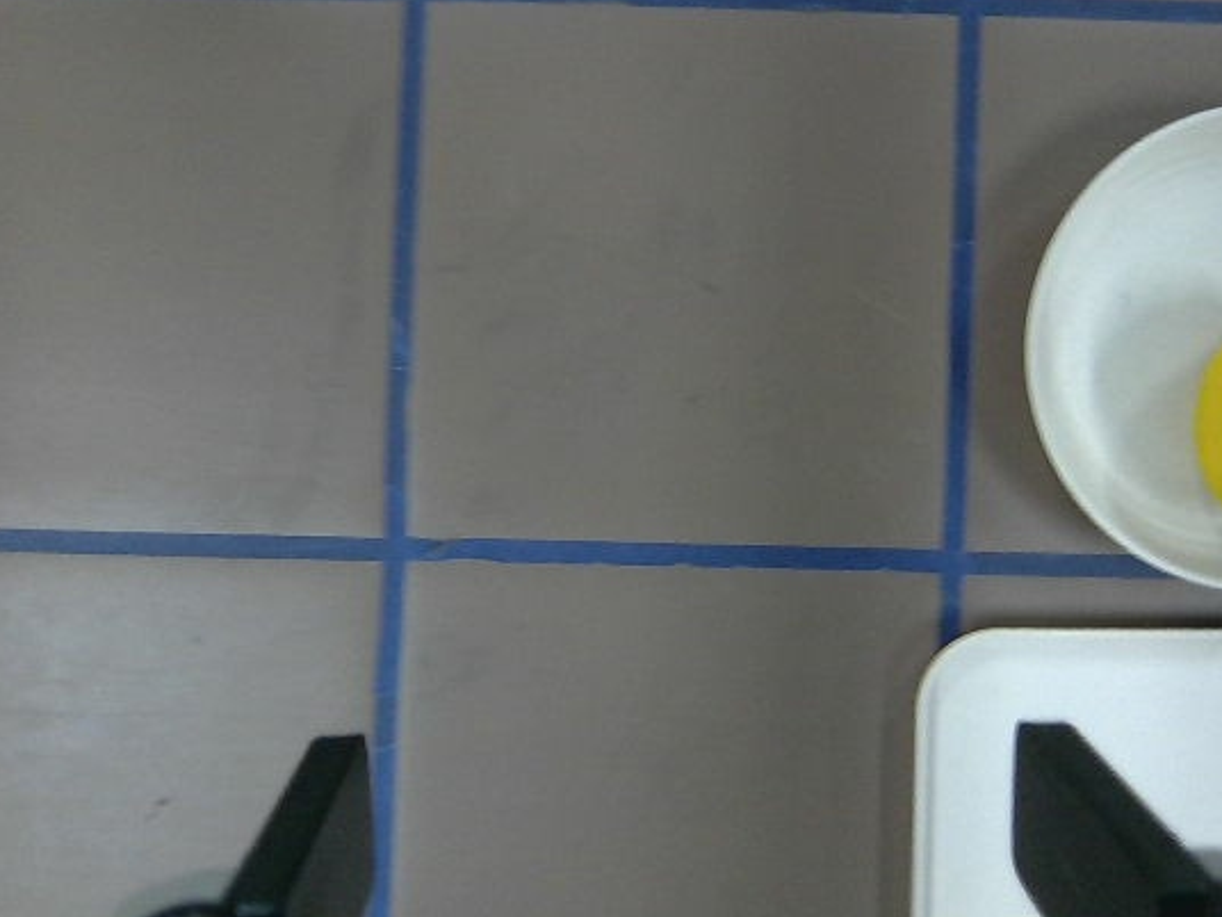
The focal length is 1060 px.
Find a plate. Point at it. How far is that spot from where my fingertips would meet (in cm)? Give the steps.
Where the fingertips would meet: at (685, 756), depth ≈ 16.0 cm
Plate: at (1202, 233), depth ≈ 44.6 cm
Ahead = object depth - fingertip depth = 44.6 - 16.0 = 28.6 cm
Right of the fingertips ≈ 24.0 cm
Down from the fingertips ≈ -11.8 cm
Distance = √(ahead² + right² + down²) = √(28.6² + 24.0² + (-11.8)²) = 39.2 cm
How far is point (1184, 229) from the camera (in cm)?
44.6
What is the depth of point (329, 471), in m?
0.448
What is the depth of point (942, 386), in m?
0.449
